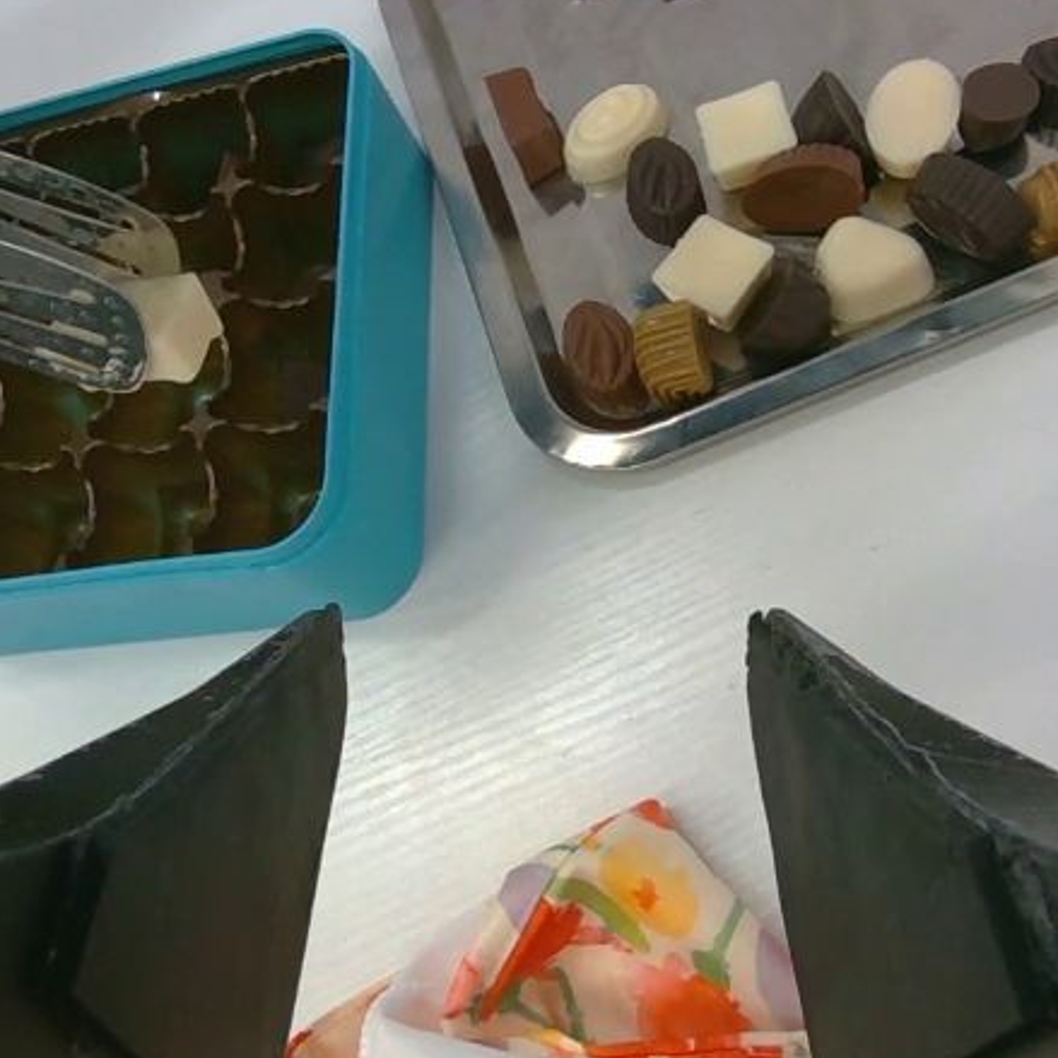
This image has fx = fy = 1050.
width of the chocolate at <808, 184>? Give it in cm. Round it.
4 cm
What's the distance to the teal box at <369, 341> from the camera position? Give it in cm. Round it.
30 cm
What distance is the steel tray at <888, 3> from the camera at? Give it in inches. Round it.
14 in
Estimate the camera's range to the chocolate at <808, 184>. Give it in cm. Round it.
31 cm
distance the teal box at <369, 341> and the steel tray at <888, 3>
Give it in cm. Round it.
21 cm
